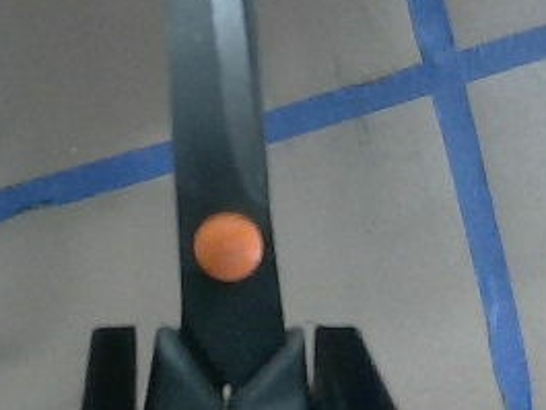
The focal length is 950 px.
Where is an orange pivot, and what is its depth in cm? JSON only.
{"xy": [227, 246], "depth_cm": 14.1}
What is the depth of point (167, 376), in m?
0.141
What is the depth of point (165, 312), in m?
0.290
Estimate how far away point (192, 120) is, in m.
0.141
